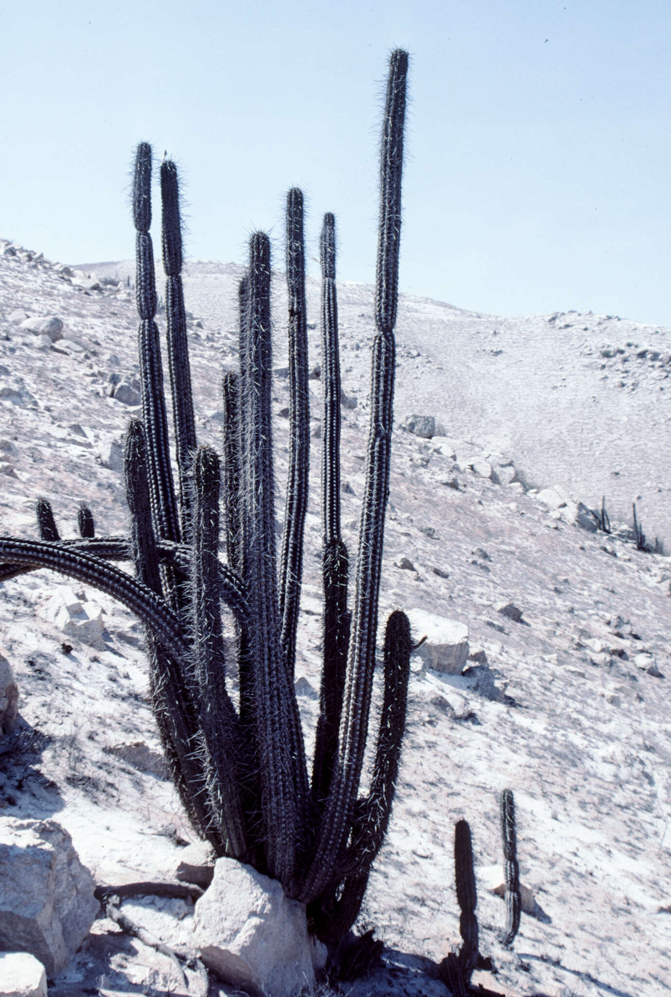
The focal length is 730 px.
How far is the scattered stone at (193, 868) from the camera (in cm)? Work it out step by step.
Opposite edges: (203, 841), (203, 889)
True size ≈ 27.4 cm
Apparent size = 889 - 841 = 48 px
Distance = focal length * true size / apparent size = 730 * 27.4 / 48 = 416.7 cm
